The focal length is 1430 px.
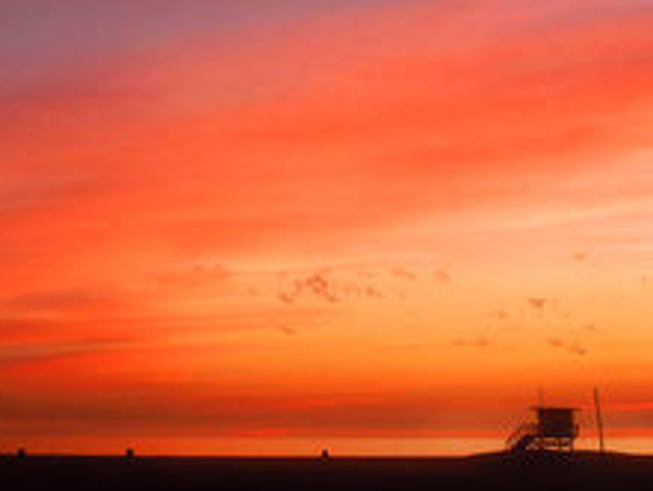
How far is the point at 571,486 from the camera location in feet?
232

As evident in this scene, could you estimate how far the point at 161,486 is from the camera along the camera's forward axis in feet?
226

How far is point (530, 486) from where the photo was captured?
233ft

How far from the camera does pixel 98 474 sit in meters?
83.8
